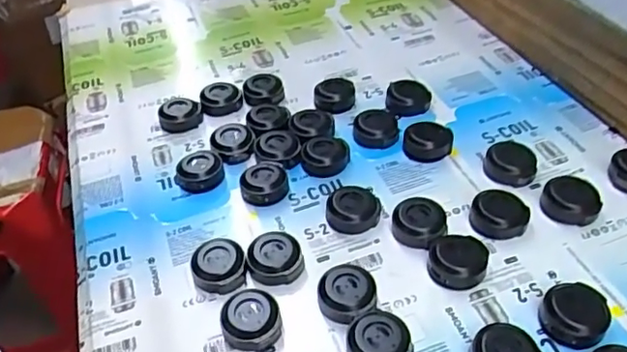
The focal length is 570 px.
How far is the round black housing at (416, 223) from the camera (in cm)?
32.0
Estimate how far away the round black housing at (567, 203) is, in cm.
32.4
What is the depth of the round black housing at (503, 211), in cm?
32.3
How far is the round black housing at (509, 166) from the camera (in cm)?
35.1
